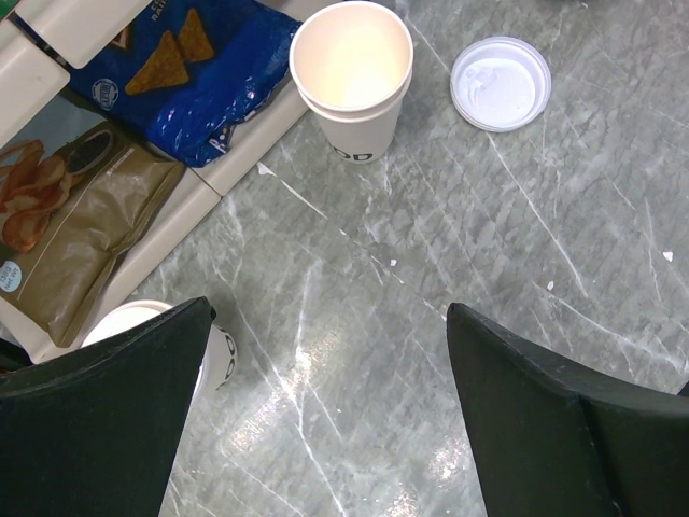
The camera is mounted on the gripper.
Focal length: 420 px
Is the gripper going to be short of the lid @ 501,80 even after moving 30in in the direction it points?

No

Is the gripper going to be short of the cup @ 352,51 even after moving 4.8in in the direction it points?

Yes

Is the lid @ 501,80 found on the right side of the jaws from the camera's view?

Yes

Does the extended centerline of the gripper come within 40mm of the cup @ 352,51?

Yes

